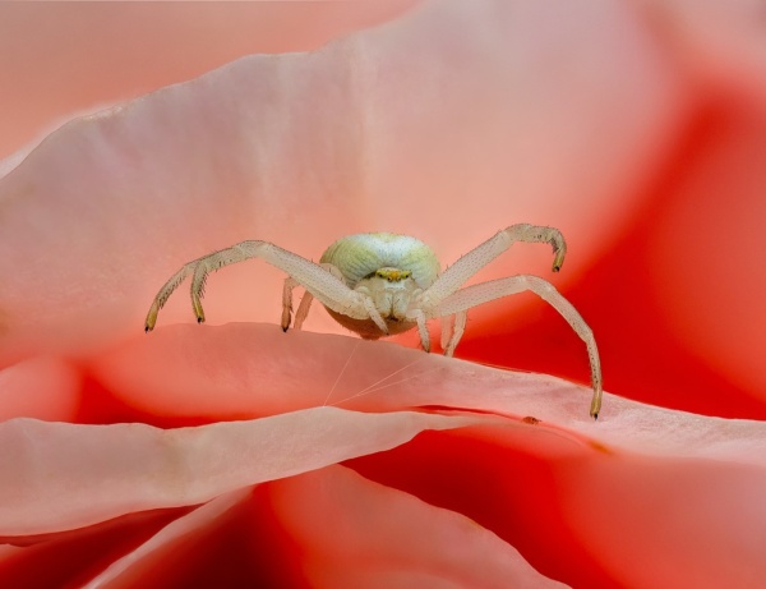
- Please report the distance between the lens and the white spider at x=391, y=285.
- 7.3 cm.
